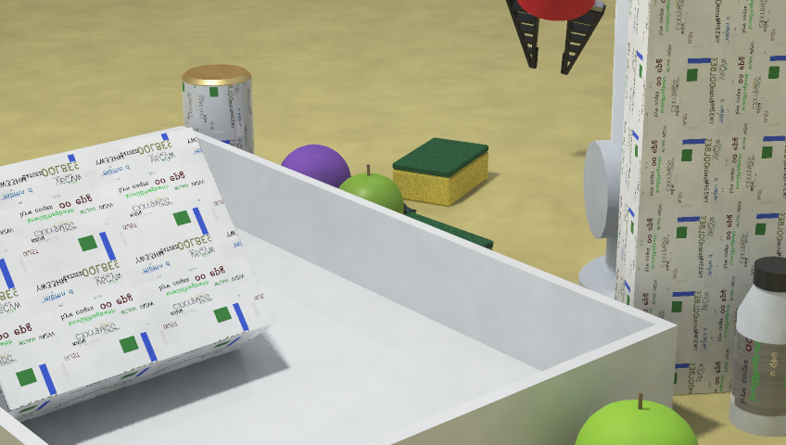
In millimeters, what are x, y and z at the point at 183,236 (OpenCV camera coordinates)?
(-148, 10, 1052)

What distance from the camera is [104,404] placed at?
102.9cm

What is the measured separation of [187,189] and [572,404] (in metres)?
0.327

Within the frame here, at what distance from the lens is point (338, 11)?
2213 millimetres

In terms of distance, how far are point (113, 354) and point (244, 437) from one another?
103 millimetres

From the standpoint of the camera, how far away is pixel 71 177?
102.5 centimetres

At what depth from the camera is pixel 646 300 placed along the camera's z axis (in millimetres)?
1015

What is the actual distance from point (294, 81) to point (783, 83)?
0.954m

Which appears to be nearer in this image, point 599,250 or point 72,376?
point 72,376

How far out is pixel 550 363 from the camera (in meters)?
1.065

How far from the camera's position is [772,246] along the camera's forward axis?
1.010m

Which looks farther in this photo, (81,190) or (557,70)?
(557,70)

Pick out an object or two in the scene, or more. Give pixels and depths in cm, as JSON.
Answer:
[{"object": "sponge", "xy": [441, 171], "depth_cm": 140.0}]

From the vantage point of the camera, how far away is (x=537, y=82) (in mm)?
1827

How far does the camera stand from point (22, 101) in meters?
1.763

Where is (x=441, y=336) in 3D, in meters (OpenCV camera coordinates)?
(0.037, 0.086, 1.131)

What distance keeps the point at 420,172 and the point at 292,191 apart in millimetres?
182

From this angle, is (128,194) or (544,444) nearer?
(544,444)
